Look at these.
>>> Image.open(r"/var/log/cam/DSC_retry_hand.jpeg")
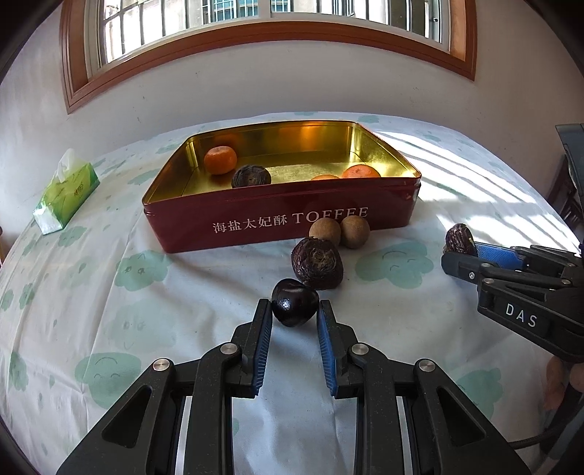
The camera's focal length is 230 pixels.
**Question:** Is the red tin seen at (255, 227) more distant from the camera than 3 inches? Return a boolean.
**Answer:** true

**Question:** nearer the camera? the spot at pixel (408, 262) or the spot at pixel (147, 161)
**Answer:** the spot at pixel (408, 262)

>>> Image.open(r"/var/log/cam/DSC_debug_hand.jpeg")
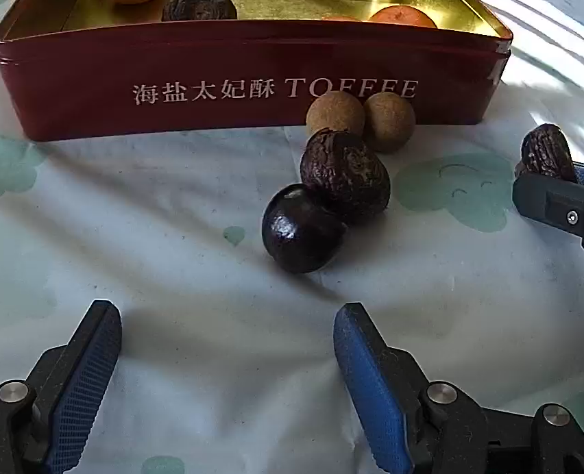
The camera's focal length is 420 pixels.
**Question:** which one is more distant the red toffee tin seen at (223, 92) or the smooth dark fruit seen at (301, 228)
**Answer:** the red toffee tin

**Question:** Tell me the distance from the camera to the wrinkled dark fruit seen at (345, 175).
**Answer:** approximately 5.4 inches

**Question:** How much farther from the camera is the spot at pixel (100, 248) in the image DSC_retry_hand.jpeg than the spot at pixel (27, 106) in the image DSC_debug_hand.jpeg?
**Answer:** 1.5 inches

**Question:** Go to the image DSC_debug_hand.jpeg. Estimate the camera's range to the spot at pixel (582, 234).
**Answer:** approximately 5.0 inches

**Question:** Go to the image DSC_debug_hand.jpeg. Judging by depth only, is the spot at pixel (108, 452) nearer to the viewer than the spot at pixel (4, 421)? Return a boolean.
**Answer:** false

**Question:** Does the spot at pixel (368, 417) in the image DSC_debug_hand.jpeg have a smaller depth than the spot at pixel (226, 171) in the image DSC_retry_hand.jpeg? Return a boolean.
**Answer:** true

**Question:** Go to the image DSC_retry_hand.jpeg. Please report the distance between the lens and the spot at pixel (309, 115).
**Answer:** approximately 18.4 inches

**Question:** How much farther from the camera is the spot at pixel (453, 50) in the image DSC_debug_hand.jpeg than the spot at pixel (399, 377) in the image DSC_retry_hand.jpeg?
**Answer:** 3.8 inches

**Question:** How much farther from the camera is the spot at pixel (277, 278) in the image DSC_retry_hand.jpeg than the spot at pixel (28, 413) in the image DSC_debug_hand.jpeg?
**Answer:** 3.5 inches

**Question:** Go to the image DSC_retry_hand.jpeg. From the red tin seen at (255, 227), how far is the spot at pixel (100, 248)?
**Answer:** approximately 7.3 inches

